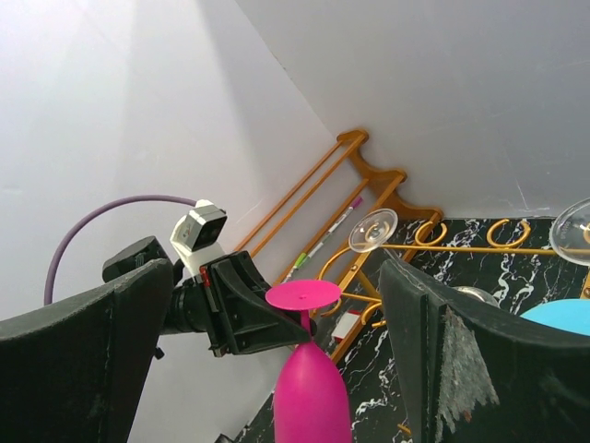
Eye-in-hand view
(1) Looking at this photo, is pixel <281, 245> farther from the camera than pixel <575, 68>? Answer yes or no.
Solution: Yes
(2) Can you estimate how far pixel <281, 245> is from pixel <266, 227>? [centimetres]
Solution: 6.3 cm
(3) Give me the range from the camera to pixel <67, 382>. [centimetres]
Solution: 7.6 cm
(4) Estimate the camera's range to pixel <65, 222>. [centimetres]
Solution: 67.9 cm
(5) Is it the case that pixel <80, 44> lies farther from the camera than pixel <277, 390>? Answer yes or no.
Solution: Yes
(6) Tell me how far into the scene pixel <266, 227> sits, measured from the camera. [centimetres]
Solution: 87.3 cm
